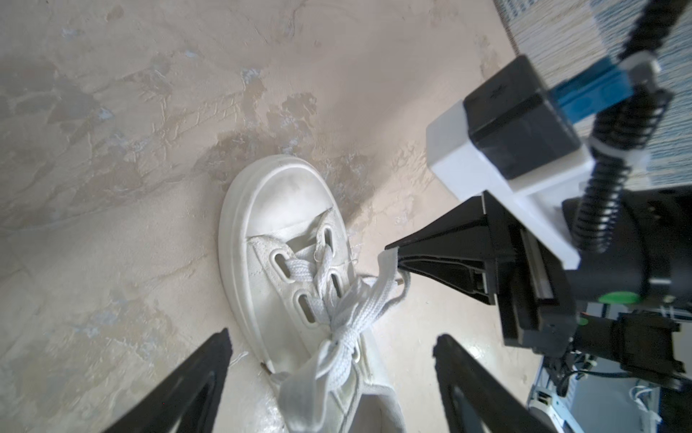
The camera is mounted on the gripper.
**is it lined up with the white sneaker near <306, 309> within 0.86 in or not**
No

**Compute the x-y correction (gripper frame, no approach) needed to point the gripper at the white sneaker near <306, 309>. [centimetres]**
1.5 cm left, then 4.0 cm down

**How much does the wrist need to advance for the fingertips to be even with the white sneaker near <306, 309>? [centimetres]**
5.5 cm

